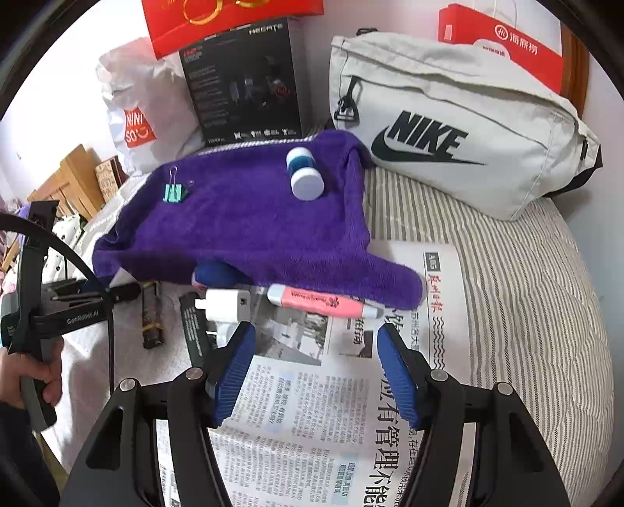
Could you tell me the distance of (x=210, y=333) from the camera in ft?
0.567

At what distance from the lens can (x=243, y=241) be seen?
238 mm

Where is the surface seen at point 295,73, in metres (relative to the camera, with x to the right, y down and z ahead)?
(-0.035, -0.309, 0.296)

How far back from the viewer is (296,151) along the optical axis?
27.9 cm

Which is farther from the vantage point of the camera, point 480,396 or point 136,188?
point 136,188

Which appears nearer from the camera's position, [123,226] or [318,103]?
[123,226]

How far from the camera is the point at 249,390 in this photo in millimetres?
153

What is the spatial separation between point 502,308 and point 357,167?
8.39 inches

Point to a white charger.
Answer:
(226, 305)

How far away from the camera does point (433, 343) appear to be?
0.160 metres

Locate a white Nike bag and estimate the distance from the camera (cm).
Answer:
(449, 133), 20.5 cm

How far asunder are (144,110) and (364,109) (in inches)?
14.52

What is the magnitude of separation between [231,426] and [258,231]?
0.186 meters

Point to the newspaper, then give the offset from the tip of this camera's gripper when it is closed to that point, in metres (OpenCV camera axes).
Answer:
(312, 410), offset (-0.004, 0.062, 0.012)

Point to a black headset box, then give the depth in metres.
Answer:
[246,82], 0.306 metres

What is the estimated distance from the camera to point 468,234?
0.741ft

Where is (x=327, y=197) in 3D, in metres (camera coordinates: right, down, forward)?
(0.012, -0.077, 0.266)

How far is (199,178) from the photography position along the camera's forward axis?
1.087ft

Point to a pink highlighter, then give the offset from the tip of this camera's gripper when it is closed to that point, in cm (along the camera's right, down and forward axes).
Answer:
[324,305], offset (0.4, -0.6, 5.2)

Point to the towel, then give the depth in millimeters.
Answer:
(250, 226), 251 millimeters

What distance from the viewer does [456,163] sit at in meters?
0.221

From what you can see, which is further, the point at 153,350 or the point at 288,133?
the point at 288,133

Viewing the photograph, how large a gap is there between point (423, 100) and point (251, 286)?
0.899 ft
